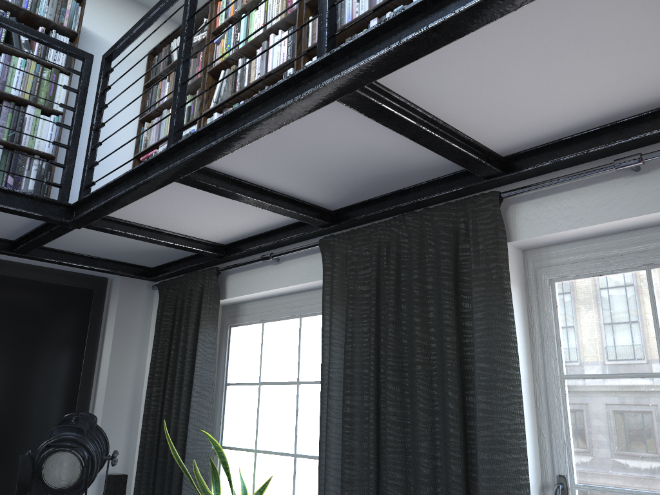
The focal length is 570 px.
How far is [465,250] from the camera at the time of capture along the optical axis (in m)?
2.12

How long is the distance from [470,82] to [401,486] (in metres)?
1.42

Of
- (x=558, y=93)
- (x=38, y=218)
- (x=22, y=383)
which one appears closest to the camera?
(x=558, y=93)

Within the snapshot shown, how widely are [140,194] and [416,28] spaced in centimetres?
142

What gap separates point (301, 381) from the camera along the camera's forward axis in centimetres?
290

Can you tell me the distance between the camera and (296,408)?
9.37 feet

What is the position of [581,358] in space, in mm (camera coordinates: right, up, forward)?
(855, -455, 1940)

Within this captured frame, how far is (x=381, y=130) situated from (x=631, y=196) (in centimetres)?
82

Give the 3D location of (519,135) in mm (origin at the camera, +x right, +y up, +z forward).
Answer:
(637, 299, 1922)

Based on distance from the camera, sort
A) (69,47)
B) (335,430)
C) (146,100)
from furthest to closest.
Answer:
(146,100), (69,47), (335,430)

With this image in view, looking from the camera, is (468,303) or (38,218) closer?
(468,303)

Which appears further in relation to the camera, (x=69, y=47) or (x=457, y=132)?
(x=69, y=47)

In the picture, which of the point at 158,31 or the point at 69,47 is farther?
the point at 158,31

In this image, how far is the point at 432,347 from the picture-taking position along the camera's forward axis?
6.88 ft

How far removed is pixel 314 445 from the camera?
8.97 ft

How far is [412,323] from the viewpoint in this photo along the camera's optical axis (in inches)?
84.7

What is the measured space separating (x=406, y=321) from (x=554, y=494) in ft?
2.48

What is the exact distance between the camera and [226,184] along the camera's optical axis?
2.32m

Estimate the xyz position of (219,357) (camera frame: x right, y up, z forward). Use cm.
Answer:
(-67, -80, 344)

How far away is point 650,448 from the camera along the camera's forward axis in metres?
1.73

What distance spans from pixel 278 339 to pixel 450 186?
1.38 meters

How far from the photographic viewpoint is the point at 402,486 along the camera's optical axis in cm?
205

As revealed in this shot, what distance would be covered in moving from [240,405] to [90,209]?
140cm
